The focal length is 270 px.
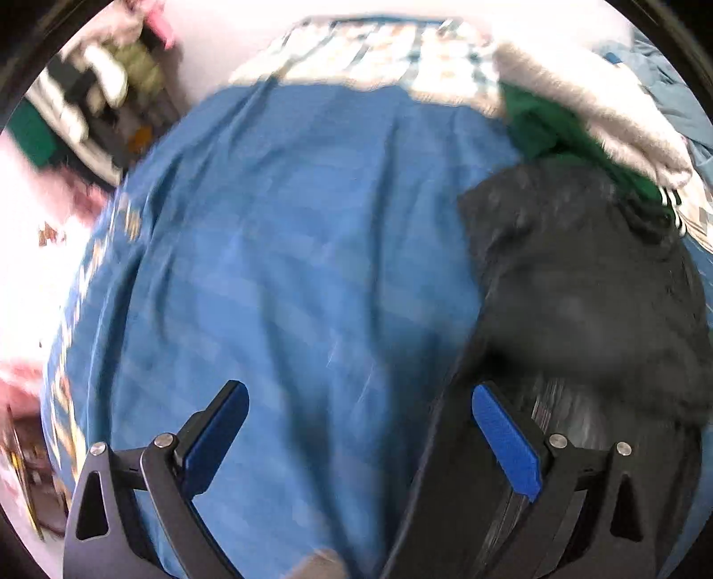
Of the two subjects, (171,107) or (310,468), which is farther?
(171,107)

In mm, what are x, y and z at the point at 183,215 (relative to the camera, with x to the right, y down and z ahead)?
(-223, -106, 282)

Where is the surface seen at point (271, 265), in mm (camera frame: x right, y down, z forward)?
(-81, -30, 240)

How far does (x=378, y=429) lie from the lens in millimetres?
180

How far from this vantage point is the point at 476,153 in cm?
27.4

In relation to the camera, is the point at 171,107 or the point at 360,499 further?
the point at 171,107

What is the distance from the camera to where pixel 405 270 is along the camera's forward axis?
226 millimetres

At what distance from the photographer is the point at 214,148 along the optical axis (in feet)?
1.049

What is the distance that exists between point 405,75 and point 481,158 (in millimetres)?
261

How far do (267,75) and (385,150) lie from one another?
38.3 cm

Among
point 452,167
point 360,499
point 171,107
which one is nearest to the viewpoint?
point 360,499

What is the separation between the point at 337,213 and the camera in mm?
253

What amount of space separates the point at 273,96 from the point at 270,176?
9.29 inches

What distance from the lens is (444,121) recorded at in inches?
11.89

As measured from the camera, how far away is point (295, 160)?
29.2 cm

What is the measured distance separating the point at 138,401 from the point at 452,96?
0.585 meters

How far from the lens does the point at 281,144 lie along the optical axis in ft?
1.007

